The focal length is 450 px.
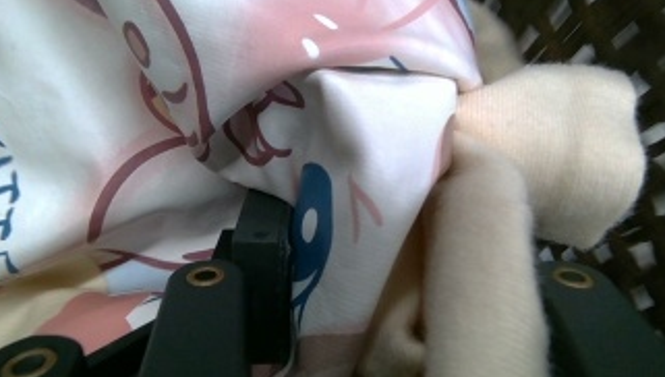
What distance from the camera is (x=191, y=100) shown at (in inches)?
3.63

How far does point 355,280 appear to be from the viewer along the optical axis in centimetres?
7.9

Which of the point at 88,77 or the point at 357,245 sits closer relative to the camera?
the point at 357,245

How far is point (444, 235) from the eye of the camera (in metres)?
0.077

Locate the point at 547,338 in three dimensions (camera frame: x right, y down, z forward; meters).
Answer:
(0.031, 0.022, 0.065)

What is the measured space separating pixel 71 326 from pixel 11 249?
0.037 m

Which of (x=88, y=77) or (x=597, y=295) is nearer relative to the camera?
(x=597, y=295)

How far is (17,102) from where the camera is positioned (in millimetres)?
133

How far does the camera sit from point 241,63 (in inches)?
3.32

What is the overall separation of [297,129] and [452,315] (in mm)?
46

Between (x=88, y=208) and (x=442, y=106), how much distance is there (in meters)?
0.106

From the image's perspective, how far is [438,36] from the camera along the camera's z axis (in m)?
0.089

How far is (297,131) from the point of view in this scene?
0.091 meters

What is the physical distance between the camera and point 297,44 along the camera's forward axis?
81 mm

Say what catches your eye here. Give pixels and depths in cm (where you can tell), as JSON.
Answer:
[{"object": "cream cloth", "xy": [539, 146], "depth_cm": 8.6}, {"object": "white printed cloth", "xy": [133, 75]}]

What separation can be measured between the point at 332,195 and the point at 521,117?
4.0cm

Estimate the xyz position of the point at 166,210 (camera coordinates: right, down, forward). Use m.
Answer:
(-0.048, 0.006, 0.128)
